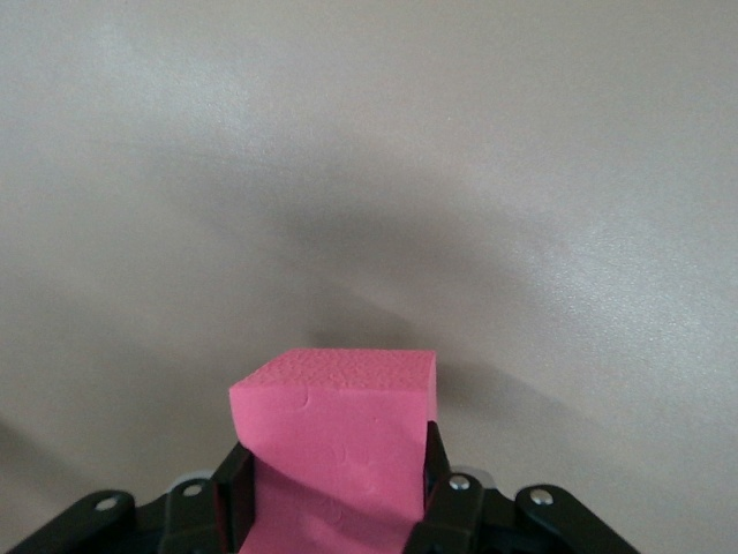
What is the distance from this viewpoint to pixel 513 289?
0.674 ft

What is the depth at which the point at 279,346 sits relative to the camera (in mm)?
235

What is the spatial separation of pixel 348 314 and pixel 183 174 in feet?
0.389

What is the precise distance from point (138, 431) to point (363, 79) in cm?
23.3

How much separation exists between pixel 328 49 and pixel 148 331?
18.2 cm

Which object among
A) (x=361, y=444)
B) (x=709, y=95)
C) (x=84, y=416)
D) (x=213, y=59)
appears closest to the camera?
(x=361, y=444)

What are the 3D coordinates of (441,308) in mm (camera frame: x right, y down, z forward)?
(33, 14, 214)

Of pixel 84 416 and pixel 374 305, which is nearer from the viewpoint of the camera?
pixel 374 305

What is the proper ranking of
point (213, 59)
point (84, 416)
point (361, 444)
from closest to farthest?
point (361, 444)
point (213, 59)
point (84, 416)

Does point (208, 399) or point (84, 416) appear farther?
point (84, 416)

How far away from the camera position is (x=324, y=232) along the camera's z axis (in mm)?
225

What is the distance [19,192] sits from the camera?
0.882ft

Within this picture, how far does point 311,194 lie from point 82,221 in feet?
0.472

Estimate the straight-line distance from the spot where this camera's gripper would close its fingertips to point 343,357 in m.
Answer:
0.031

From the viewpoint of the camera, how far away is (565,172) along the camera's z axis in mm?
197

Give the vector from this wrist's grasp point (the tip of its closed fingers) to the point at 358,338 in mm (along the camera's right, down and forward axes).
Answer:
(4, -30, 61)

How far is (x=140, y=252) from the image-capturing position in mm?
251

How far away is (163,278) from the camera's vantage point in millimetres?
249

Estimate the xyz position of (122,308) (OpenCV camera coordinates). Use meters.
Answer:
(-0.144, 0.017, 0.257)

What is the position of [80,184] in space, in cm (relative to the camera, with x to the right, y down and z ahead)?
(-17.0, -5.5, 25.8)

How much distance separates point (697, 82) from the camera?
183mm

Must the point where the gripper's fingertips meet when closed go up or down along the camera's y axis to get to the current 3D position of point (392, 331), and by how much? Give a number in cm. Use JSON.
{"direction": "up", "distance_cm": 3.4}

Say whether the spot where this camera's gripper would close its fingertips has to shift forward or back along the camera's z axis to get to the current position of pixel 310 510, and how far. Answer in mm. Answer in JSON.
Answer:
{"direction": "back", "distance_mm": 32}

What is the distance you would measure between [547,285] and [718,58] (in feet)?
0.373

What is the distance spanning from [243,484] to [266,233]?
13.6 centimetres

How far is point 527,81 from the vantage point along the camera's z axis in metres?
0.198

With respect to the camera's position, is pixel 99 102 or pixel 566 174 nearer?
pixel 566 174
